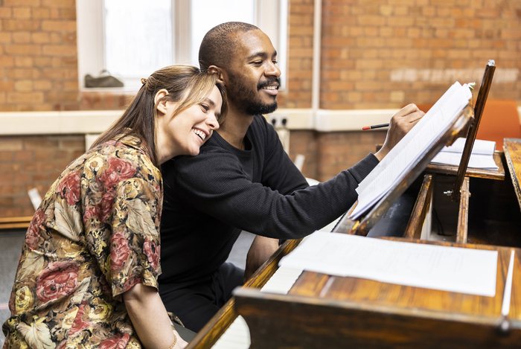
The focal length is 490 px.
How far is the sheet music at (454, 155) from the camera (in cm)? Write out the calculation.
Edge pixels: (432, 159), (498, 167)
Real size ≈ 23.7 cm
Size in pixels = √((498 − 432)² + (167 − 159)²) = 66 px
Depth = focal length × real size / size in pixels = 490 × 23.7 / 66 = 176.0 cm
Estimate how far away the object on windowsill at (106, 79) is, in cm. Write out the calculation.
Edge pixels: (84, 83), (123, 82)
Real size ≈ 28.1 cm
Size in pixels = √((123 − 84)² + (83 − 82)²) = 39 px
Depth = focal length × real size / size in pixels = 490 × 28.1 / 39 = 353.1 cm
